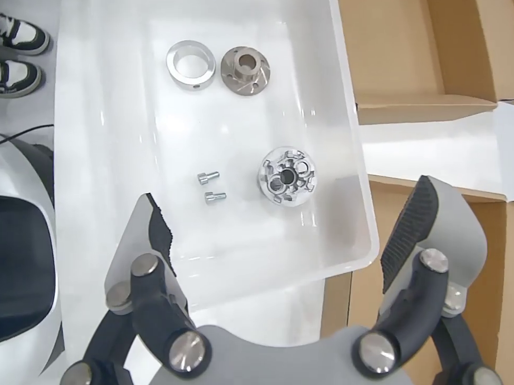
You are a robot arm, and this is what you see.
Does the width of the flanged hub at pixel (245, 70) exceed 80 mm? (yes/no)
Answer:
No
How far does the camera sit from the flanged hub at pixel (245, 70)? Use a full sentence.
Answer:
The photo places the flanged hub at pixel (245, 70) at a depth of 277 mm.
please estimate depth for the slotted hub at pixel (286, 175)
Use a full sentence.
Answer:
From where the picture was taken, the slotted hub at pixel (286, 175) is about 249 mm away.
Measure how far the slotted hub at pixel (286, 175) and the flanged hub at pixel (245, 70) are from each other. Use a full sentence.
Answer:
The vector from the slotted hub at pixel (286, 175) to the flanged hub at pixel (245, 70) has a length of 126 mm.
